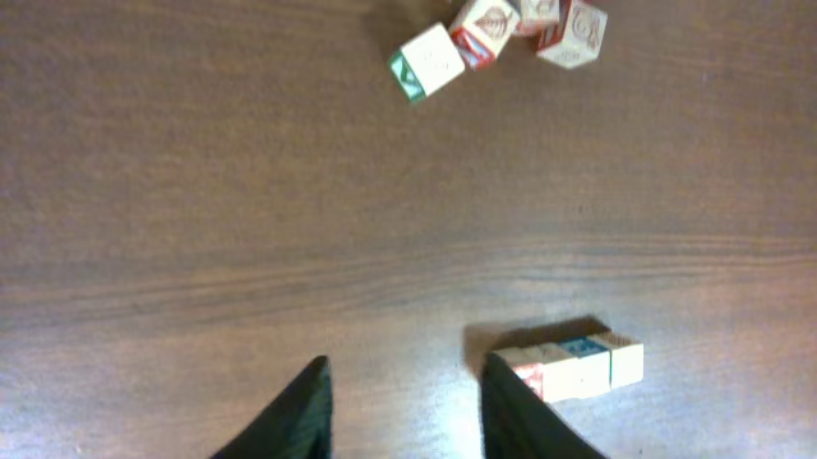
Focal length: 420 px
Answer: to be horizontally centred in the photo, the pale cube seen at (x=571, y=38) moves left.
From the camera's view, relative to the pale cube seen at (x=571, y=38), the green-faced cube seen at (x=427, y=64) is on the left.
